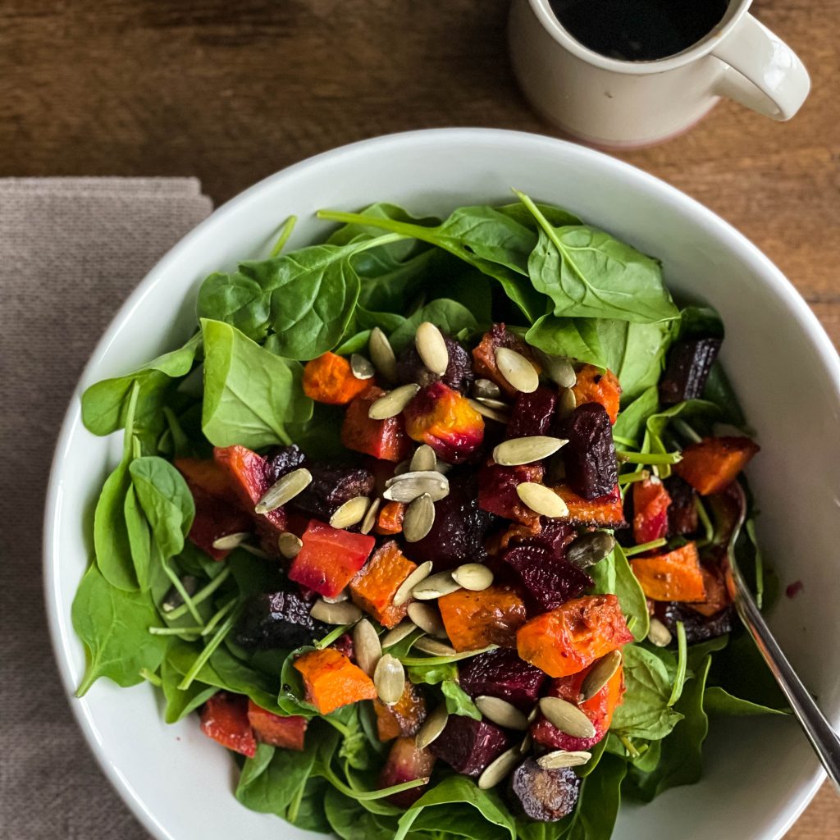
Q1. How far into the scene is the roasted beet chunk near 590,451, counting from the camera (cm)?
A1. About 37.7 centimeters.

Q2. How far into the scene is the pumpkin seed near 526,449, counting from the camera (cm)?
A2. About 38.0 centimeters.

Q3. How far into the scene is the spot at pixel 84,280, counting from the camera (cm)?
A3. About 46.5 centimeters.

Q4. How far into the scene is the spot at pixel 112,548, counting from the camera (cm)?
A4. About 39.7 centimeters.

